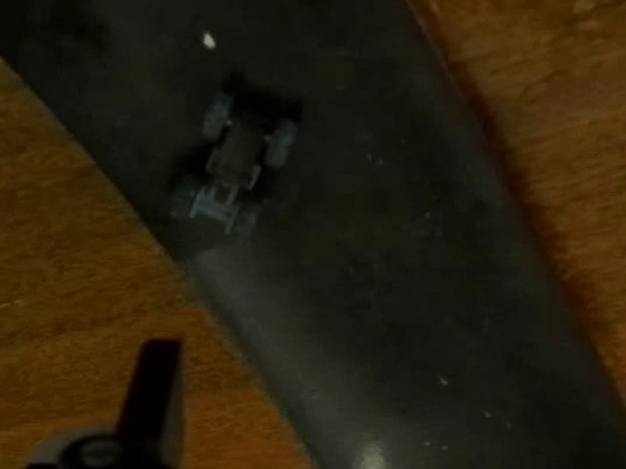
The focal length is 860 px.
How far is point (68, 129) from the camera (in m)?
0.246
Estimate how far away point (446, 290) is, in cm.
26.1
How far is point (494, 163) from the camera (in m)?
0.233
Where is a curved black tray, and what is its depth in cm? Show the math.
Location: (407, 299)
Edge pixels: (178, 266), (443, 60)
Size in pixels = sqrt((443 - 178)^2 + (266 - 60)^2) = 336 px
Actual size ≈ 10.1 cm
Distance from the camera = focal length * actual size / size in pixels = 860 * 10.1 / 336 = 25.9 cm
